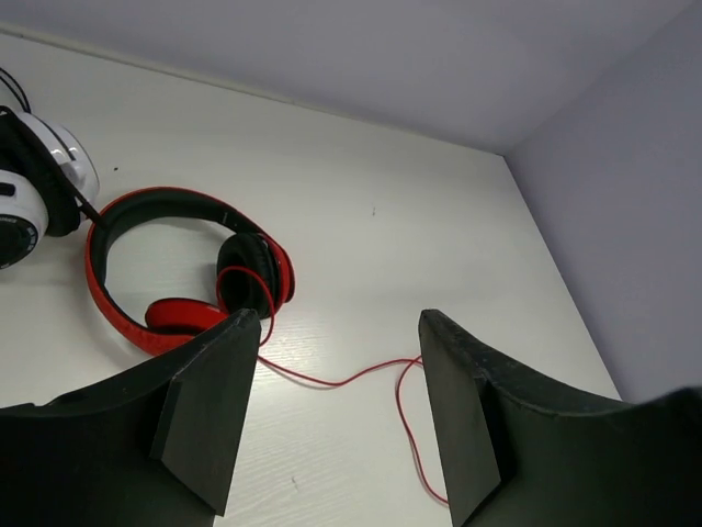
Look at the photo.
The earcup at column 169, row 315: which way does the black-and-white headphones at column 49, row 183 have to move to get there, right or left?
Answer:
right
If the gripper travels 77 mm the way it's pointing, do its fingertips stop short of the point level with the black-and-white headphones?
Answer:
yep
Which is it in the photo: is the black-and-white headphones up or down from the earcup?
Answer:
up
